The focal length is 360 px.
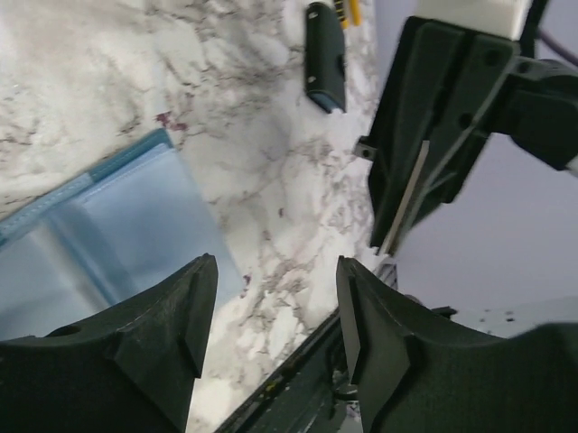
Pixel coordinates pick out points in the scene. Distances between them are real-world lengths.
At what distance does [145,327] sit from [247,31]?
278 millimetres

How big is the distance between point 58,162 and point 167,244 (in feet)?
0.22

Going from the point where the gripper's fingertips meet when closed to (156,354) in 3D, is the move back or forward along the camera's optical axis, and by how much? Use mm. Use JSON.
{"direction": "back", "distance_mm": 65}

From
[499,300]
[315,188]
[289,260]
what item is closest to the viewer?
[289,260]

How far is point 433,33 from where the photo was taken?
18.5 cm

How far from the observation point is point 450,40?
0.18 m

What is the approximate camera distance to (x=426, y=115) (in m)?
0.19

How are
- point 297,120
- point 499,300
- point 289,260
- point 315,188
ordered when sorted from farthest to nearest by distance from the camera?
point 499,300 > point 315,188 > point 297,120 > point 289,260

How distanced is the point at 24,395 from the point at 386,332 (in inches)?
2.49

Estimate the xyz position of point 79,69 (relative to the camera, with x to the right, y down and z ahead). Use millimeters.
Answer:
(-99, -71, 163)

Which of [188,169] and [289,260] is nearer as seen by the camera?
[188,169]

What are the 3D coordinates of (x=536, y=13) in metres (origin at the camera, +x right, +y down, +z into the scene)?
(0.161, -0.136, 0.231)

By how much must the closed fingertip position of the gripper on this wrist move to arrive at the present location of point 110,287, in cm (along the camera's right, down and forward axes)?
(-8.3, 1.4, 2.4)

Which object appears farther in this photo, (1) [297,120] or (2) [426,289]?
(2) [426,289]

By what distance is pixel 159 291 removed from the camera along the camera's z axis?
0.332ft

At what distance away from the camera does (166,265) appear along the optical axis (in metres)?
0.20

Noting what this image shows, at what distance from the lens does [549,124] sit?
0.24m

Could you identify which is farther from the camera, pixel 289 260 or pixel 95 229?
pixel 289 260

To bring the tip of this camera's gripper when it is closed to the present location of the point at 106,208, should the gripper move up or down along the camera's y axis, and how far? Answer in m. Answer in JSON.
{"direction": "up", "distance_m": 0.025}

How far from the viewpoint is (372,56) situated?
2.212ft

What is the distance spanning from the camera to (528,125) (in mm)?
244

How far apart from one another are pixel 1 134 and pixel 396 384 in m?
0.16

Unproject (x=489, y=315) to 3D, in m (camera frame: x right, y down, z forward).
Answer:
(0.232, 0.111, 0.412)

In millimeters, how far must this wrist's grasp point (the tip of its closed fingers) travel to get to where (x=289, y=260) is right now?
200

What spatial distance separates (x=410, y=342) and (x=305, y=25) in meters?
0.41

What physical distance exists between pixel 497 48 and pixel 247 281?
222mm

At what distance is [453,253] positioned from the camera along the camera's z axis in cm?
72.1
